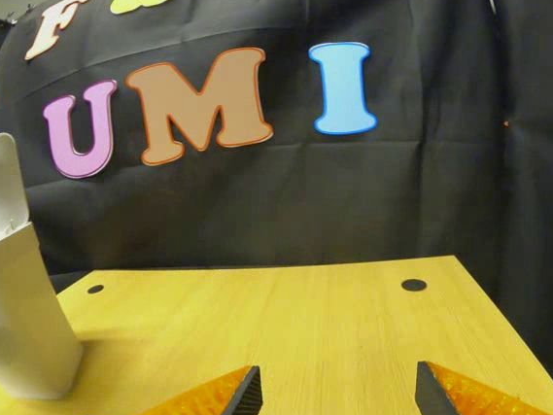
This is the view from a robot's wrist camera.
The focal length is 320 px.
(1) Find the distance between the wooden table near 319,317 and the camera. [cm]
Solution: 52.8 centimetres
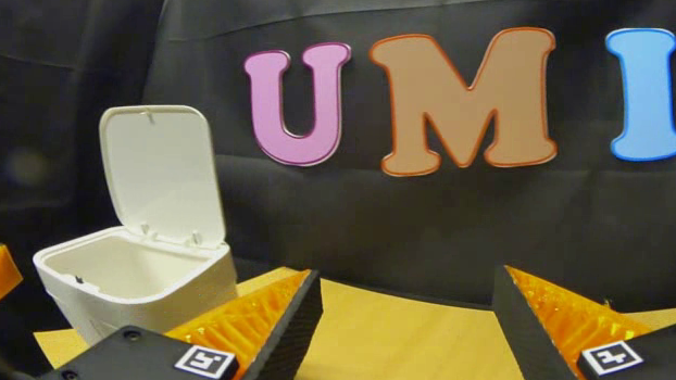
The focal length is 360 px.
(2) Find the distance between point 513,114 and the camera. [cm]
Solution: 61.0 centimetres
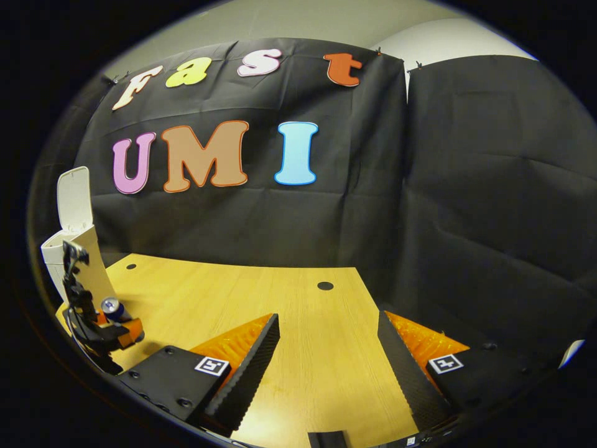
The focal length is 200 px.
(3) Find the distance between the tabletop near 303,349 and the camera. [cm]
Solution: 35.7 centimetres
